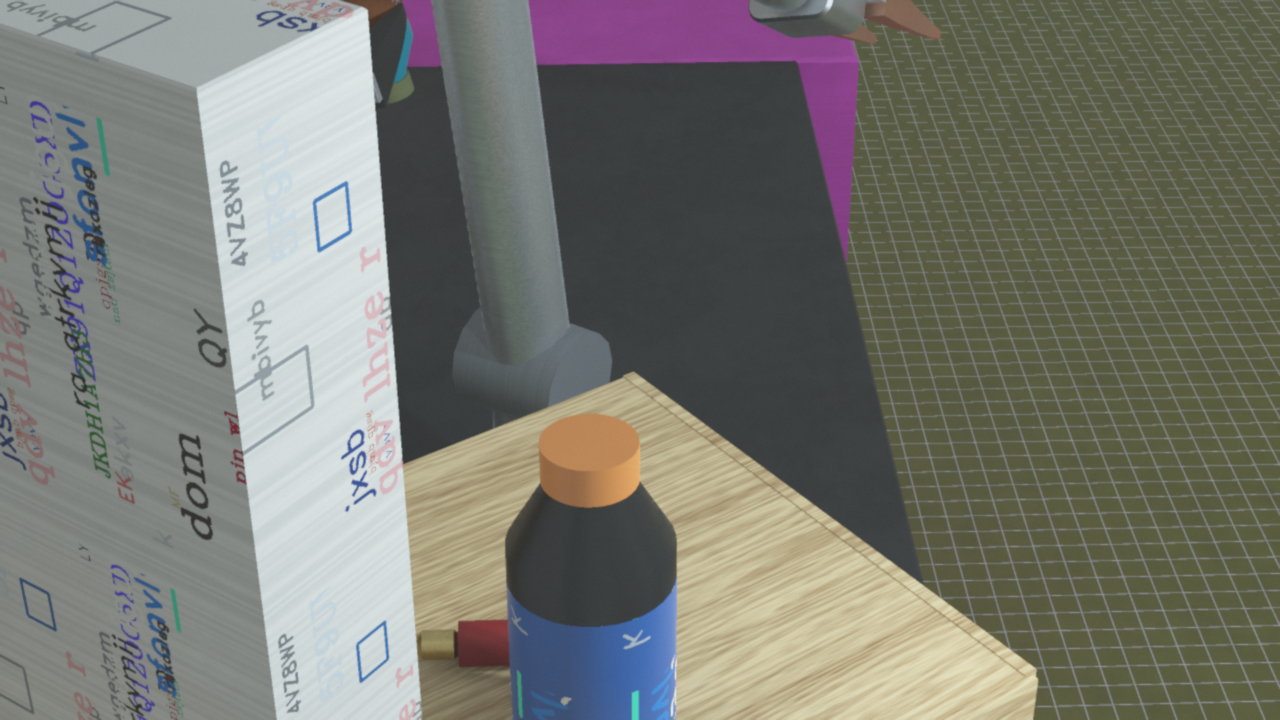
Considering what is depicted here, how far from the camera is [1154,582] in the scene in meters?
2.48

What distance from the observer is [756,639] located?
717 millimetres

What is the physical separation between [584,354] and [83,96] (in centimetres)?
75.1

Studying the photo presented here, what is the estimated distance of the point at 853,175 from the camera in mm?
3383

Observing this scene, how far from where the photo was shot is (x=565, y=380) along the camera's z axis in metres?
1.18

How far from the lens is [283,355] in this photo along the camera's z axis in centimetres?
47.4

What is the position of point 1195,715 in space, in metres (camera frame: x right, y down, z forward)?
(0.616, 0.394, 2.277)

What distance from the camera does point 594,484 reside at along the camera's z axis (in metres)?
0.60

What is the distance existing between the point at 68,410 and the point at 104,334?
0.03m

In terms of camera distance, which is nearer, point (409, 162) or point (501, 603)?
point (501, 603)

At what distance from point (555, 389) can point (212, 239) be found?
0.73 metres

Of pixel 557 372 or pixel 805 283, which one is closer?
pixel 557 372

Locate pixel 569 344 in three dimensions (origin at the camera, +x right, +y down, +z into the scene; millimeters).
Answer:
(-40, -9, 1177)

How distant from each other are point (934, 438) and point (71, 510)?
89.52 inches

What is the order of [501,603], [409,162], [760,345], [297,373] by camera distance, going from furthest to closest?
[409,162] > [760,345] > [501,603] > [297,373]

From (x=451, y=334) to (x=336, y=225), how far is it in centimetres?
98.0

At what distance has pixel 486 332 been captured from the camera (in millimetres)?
1183

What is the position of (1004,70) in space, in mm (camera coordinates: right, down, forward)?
(663, -527, 3735)

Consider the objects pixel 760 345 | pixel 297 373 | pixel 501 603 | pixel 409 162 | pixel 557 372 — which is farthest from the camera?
pixel 409 162

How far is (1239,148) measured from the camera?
11.369ft

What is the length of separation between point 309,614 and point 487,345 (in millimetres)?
683

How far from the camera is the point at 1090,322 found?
2.99 m
